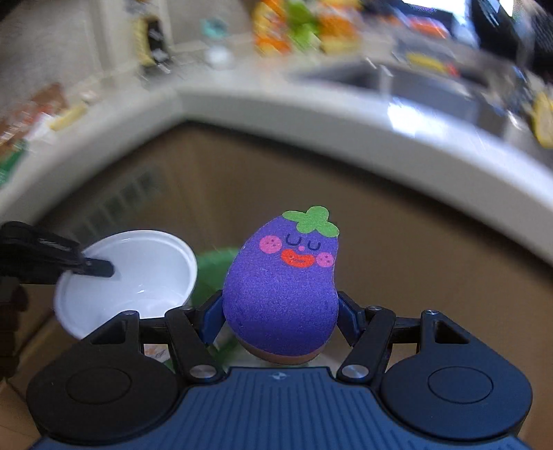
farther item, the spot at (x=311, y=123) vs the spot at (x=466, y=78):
The spot at (x=466, y=78)
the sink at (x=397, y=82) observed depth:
53.4 centimeters
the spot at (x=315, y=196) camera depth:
35.0 centimeters
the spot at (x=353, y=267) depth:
38.5 centimeters
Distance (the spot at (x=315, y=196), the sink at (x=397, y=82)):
46.5 centimeters
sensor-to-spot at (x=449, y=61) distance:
48.3 centimeters
